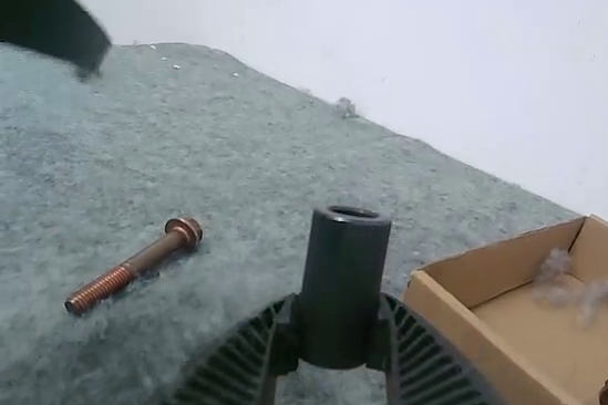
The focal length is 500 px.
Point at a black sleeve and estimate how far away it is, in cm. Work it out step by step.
Position in the image: (346, 271)
Endpoints: (302, 281), (380, 293)
Apparent size = sqrt((380 - 302)**2 + (293 - 281)**2) = 79 px
True size ~ 1.9 cm
Distance = focal length * true size / apparent size = 500 * 1.9 / 79 = 12.0 cm
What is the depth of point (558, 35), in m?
0.41
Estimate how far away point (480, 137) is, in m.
0.47
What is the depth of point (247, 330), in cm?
10.6
